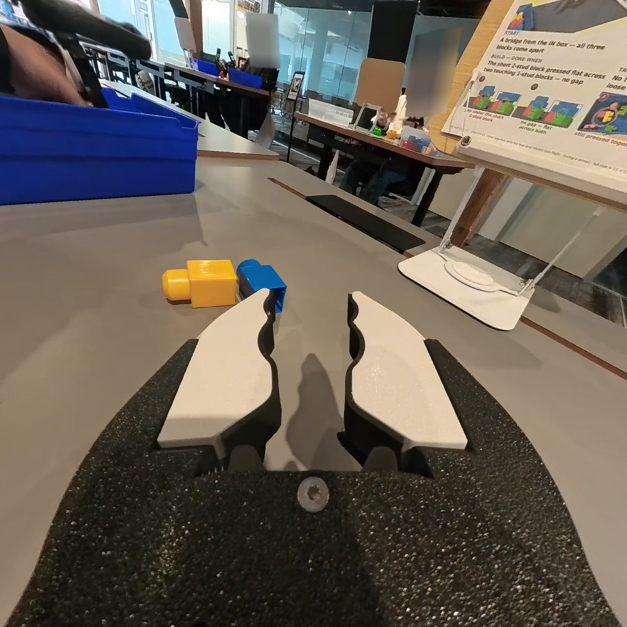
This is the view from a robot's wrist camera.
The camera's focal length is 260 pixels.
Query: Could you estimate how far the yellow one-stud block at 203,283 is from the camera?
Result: That's 22.4cm.
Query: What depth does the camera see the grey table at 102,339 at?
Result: Somewhere near 19.2cm.
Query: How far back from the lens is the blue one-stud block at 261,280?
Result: Roughly 23.9cm.
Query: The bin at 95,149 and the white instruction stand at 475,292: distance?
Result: Close to 53.1cm.
